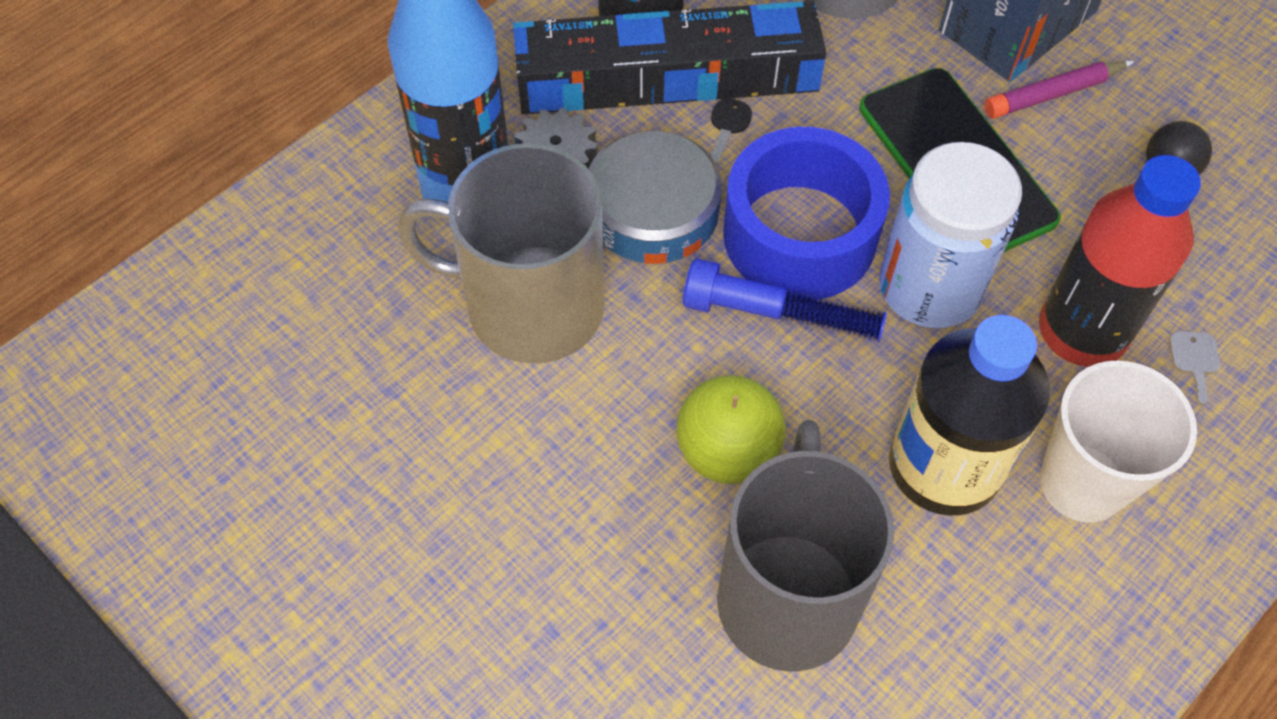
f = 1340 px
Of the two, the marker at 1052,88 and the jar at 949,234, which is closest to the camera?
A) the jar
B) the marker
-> A) the jar
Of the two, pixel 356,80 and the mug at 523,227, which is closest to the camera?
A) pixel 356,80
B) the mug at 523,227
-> B) the mug at 523,227
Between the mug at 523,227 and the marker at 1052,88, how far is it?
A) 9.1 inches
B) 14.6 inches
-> B) 14.6 inches
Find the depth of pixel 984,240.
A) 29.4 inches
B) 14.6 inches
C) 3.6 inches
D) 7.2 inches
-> A) 29.4 inches
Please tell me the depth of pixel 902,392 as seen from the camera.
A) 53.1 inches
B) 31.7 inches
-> B) 31.7 inches
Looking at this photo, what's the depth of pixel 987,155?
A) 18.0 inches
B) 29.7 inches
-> B) 29.7 inches
